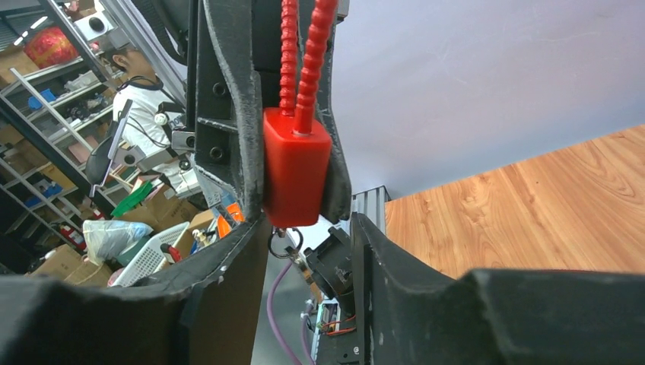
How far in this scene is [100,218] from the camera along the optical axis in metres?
3.935

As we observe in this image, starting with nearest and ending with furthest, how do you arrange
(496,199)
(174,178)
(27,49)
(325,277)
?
1. (325,277)
2. (496,199)
3. (174,178)
4. (27,49)

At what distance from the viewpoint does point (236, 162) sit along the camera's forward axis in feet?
0.480

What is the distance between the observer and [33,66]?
3.575 m

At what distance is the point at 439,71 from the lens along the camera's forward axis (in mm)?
609

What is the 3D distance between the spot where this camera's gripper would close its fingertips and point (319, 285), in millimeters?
340

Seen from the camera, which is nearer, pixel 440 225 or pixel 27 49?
pixel 440 225

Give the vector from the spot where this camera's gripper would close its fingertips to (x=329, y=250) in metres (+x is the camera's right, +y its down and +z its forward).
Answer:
(0.021, 0.080, 0.308)

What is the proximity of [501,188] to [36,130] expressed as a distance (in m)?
4.585

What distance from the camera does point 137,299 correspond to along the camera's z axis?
44 millimetres

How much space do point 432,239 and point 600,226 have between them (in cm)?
23.5

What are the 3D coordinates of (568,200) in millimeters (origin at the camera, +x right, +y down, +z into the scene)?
(393, 31, 509)

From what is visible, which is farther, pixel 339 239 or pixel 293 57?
pixel 339 239

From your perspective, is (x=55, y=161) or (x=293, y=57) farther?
(x=55, y=161)

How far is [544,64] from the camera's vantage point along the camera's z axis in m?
0.574

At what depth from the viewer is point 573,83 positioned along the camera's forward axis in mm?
584

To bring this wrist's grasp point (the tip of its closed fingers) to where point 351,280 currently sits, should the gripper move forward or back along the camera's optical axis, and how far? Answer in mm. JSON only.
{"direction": "forward", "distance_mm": 297}

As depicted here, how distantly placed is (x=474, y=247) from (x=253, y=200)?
51.5cm

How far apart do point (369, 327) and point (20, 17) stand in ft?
17.492

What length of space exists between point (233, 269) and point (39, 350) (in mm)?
54

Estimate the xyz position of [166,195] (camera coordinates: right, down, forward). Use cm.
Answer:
(-144.4, 14.3, 306.8)

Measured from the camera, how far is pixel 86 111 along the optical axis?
3.768m

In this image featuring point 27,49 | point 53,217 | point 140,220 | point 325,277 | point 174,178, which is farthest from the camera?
point 53,217

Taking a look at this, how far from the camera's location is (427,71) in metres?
0.612

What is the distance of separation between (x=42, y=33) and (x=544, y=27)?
15.680ft

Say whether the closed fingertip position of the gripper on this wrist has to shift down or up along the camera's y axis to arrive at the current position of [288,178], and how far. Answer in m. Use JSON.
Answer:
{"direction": "up", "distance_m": 0.019}

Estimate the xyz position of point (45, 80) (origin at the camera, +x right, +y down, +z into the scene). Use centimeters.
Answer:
(-307.4, -111.8, 362.5)
